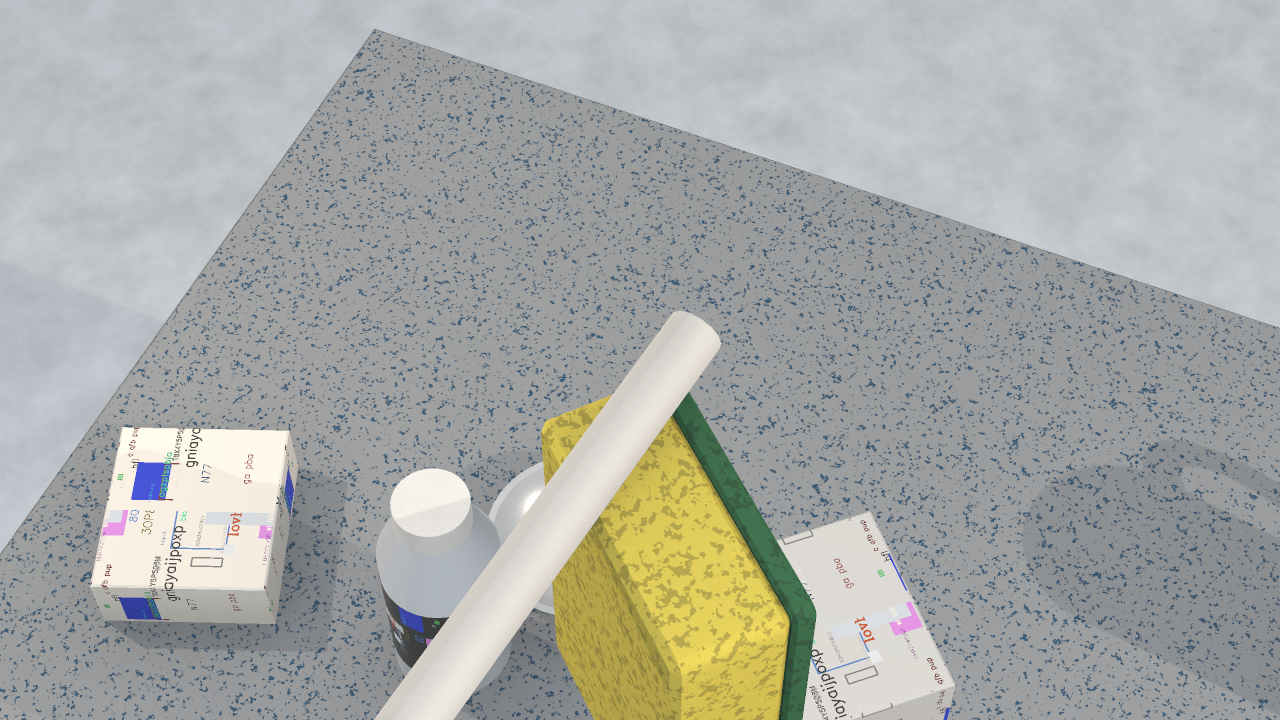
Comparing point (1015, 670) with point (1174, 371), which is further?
point (1174, 371)

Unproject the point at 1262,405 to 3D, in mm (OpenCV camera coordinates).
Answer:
(278, 20, 957)

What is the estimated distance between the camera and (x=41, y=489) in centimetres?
204.0

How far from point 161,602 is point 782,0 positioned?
64.83 inches

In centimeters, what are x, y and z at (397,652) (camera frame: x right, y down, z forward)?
(-9.9, 11.9, 87.3)

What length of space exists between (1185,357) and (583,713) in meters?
0.32

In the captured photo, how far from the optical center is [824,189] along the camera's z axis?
1032 millimetres

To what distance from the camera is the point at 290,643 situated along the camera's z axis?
891 millimetres

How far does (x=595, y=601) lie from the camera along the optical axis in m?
0.50

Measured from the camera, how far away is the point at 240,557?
0.88 meters

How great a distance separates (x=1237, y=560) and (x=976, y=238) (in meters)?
0.20

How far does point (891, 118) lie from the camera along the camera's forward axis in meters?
2.31

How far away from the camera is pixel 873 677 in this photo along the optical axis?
2.188ft

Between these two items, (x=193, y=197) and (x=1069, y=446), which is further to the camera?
(x=193, y=197)

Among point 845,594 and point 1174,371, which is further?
point 1174,371

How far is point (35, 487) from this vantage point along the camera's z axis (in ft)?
6.70

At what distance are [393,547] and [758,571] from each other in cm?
36.6

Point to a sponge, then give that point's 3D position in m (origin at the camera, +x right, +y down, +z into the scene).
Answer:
(679, 588), at (0.009, 0.049, 0.463)
